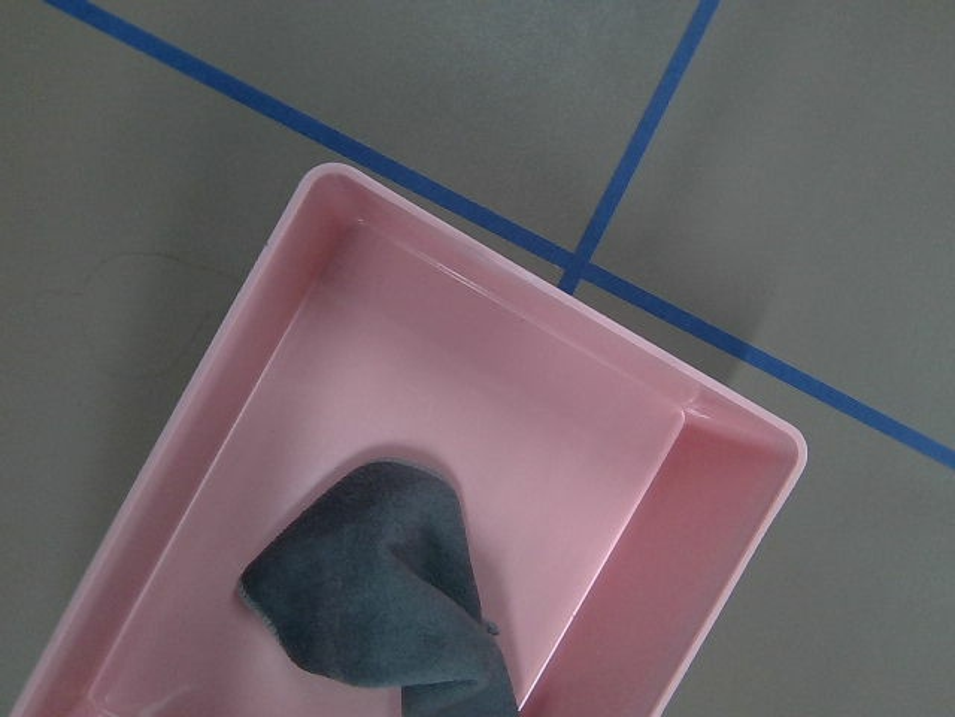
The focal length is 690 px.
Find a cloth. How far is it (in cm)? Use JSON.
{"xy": [363, 589], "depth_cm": 33.6}
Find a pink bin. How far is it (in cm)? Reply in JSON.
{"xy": [621, 484], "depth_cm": 40.4}
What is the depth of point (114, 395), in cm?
37.0
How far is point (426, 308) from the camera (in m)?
0.382
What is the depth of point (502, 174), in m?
0.381
